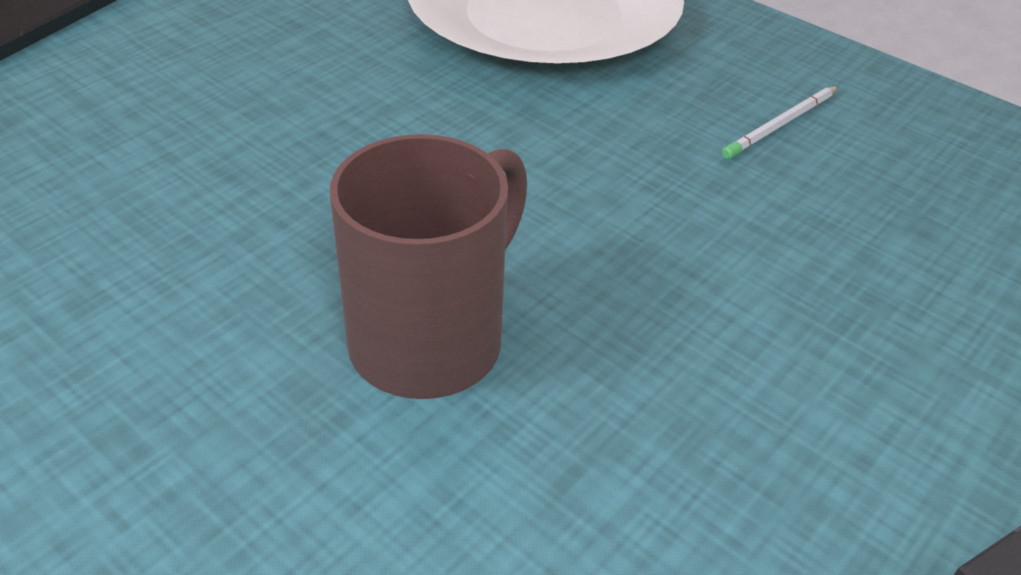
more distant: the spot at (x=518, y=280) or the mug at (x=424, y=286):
the spot at (x=518, y=280)
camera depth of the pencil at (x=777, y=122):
60.8 cm
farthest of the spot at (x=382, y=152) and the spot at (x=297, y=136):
the spot at (x=297, y=136)
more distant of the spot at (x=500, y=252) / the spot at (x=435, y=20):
the spot at (x=435, y=20)
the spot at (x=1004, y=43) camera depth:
247.3 cm
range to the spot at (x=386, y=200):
45.3 cm
